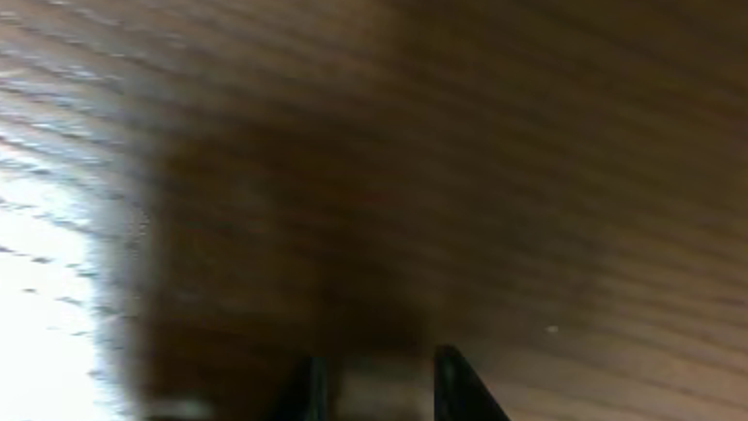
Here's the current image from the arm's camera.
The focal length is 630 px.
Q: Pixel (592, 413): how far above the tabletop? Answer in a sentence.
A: Its height is 0.0 inches.
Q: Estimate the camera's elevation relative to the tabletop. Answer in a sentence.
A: It's 3.5 inches up.
